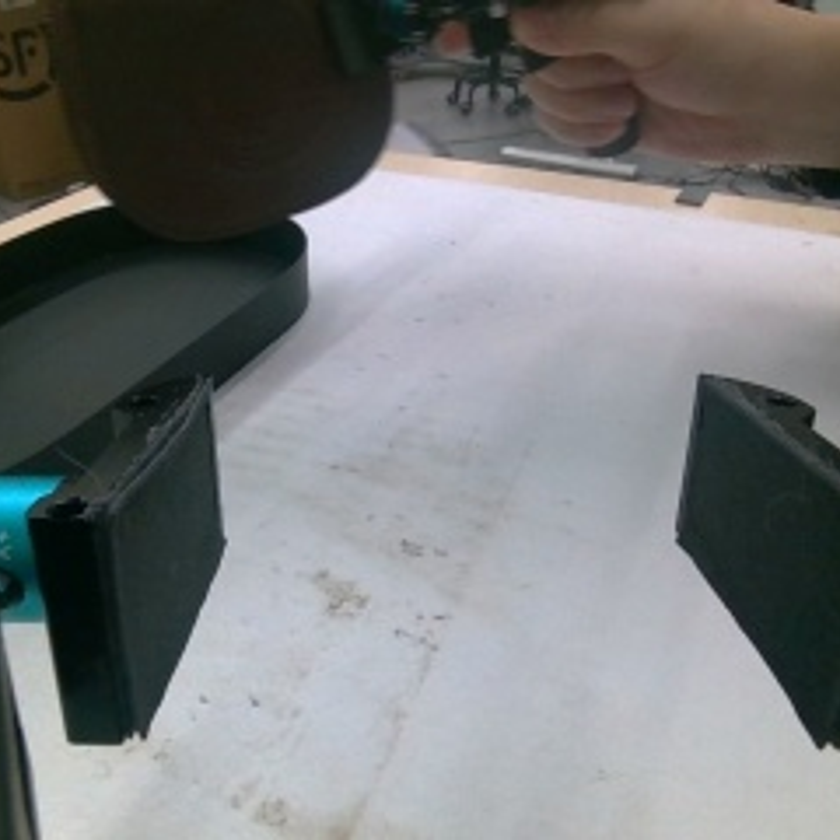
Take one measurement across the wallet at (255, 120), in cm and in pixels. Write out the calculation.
True size ≈ 10.7 cm
Edges: (71, 120), (390, 120)
Apparent size = 390 − 71 = 319 px
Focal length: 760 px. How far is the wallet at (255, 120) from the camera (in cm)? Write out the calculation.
Distance from the camera = focal length × true size / apparent size = 760 × 10.7 / 319 = 25.5 cm
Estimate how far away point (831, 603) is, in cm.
7.7
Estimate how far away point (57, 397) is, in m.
0.330
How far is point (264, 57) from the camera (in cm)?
24.2
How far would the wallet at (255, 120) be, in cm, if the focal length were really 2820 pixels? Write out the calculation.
Distance from the camera = focal length × true size / apparent size = 2820 × 10.7 / 319 = 94.6 cm
